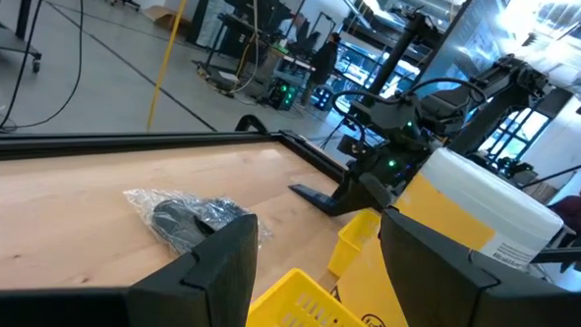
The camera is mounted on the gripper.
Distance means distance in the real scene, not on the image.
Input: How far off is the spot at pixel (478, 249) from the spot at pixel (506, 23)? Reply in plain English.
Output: It's about 134 cm.
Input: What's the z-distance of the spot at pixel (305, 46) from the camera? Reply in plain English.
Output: 492 cm.
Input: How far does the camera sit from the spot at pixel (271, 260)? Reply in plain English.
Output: Its depth is about 38 cm.
